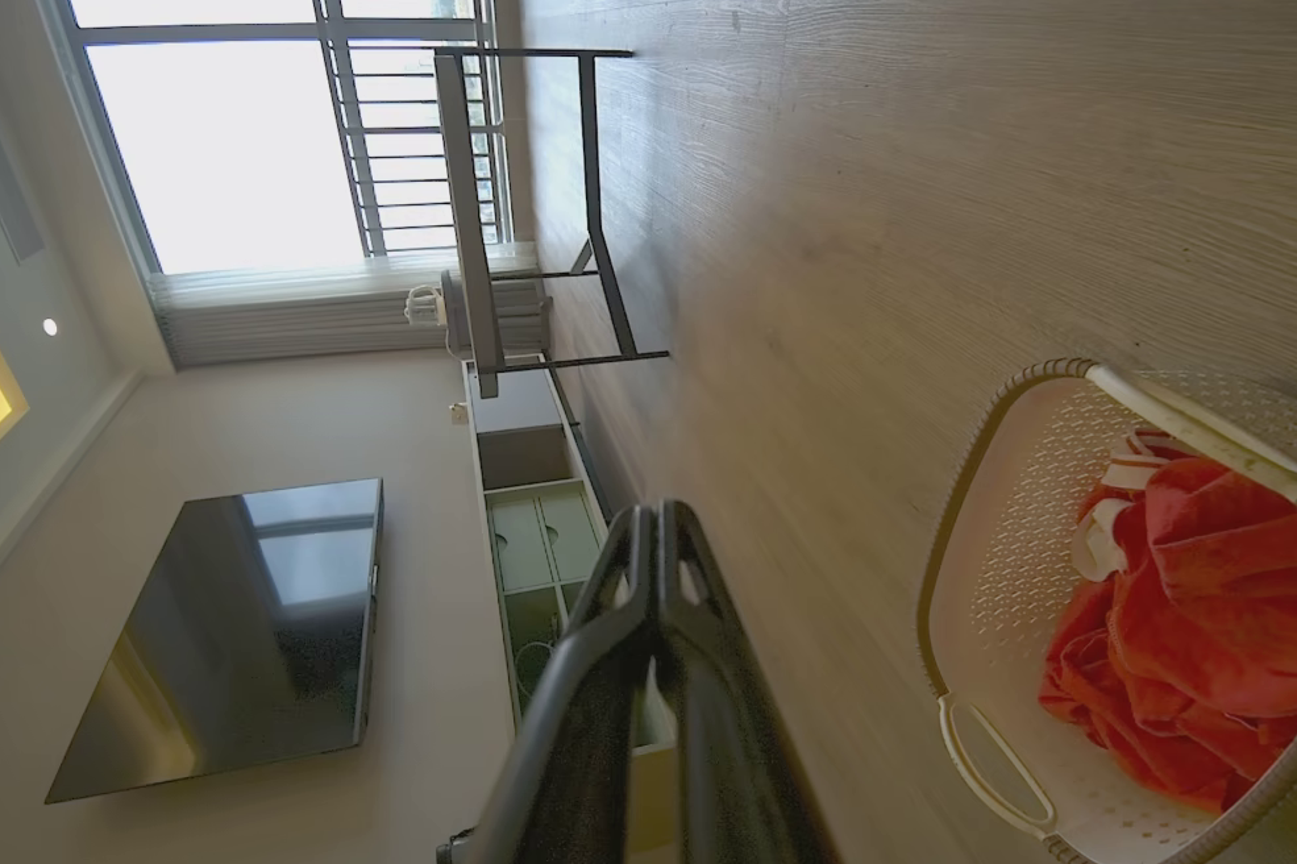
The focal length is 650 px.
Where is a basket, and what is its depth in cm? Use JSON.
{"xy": [1100, 810], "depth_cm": 41.6}
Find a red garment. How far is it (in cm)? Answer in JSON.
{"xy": [1198, 646], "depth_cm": 37.0}
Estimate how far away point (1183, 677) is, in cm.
37.4
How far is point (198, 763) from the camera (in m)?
1.56
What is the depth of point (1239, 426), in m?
0.30
